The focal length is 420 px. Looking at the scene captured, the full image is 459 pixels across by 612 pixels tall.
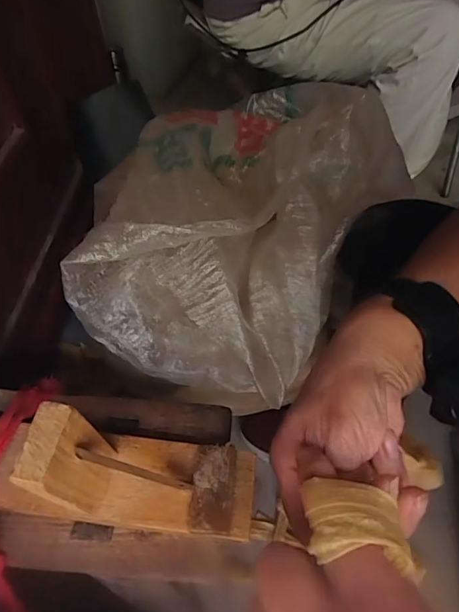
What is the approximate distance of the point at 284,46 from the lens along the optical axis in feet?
2.733

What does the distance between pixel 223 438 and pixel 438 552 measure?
0.463 m

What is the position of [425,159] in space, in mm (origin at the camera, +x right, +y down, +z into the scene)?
(553, -414, 1132)

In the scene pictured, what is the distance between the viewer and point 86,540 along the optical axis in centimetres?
31.4

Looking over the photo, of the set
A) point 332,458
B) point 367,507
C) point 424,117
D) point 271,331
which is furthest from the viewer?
point 424,117

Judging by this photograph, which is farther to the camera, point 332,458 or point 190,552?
point 190,552

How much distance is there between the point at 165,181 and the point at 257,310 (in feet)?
0.561

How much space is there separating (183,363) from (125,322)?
76mm

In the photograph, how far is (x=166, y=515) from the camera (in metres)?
0.303

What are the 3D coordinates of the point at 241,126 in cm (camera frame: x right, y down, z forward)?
(1.8, -25.2, 56.6)

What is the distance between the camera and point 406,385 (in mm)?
264

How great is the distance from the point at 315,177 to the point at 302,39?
525 mm

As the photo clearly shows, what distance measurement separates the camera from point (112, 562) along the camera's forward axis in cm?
30.8

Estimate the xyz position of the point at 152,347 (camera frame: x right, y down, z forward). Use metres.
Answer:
(-0.080, 0.042, 0.439)

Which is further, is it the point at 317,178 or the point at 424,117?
the point at 424,117

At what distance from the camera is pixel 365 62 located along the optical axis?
768 millimetres

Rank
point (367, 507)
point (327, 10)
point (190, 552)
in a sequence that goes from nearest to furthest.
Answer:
point (367, 507) → point (190, 552) → point (327, 10)

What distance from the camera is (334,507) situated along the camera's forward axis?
179mm

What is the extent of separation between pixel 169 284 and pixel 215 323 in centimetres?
6.1

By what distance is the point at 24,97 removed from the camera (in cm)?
72.8

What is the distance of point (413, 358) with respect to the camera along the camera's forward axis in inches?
10.39

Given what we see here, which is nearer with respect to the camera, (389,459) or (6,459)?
(389,459)

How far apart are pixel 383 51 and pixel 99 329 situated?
2.360 feet
